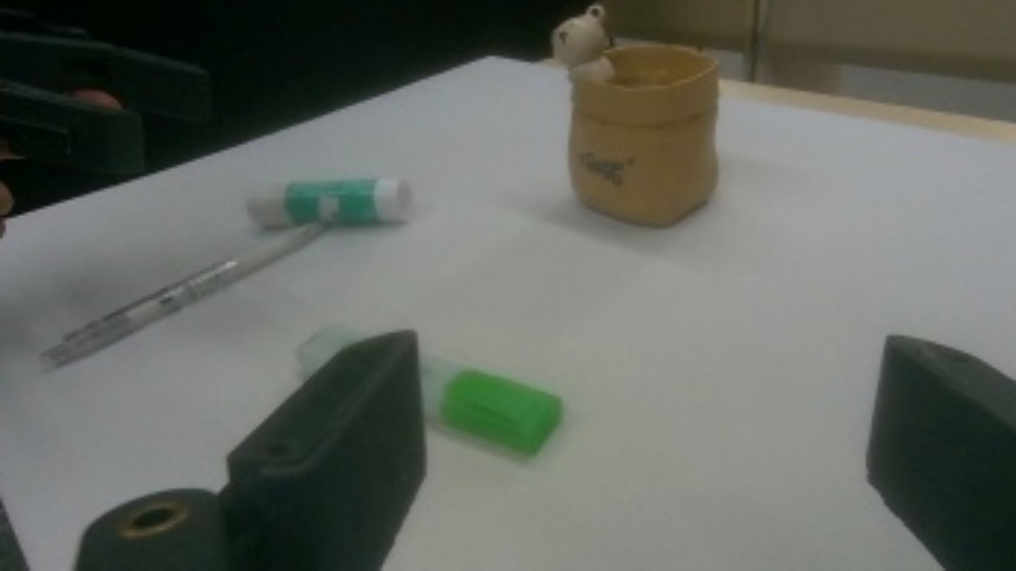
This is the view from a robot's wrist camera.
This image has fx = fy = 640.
In the image, which direction should the tan pouch-shaped cup at [643, 160] be nudged to increase its distance from the green-capped highlighter at [481, 404], right or left? Return JSON.
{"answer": "right"}
When swapping the tan pouch-shaped cup at [643, 160] and the green-capped highlighter at [481, 404], which object travels toward the right of the frame: the tan pouch-shaped cup at [643, 160] or the green-capped highlighter at [481, 404]? Return JSON.
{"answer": "the green-capped highlighter"}
Suppose the gripper picks items starting from the bottom of the frame and working up. Which of the green-capped highlighter at [481, 404] or the tan pouch-shaped cup at [643, 160] does it pick second? Return JSON.
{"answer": "the tan pouch-shaped cup"}
